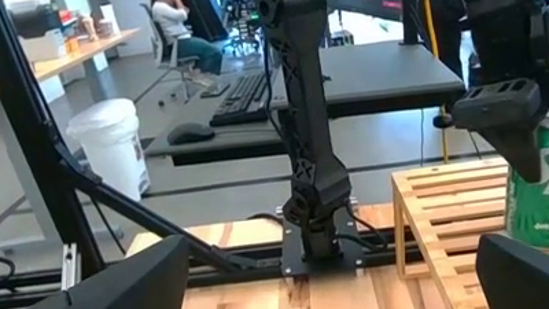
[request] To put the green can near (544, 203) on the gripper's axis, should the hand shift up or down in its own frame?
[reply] down
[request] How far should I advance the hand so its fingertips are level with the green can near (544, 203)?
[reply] 0.26 meters
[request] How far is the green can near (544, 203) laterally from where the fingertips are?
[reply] 0.21 meters to the right
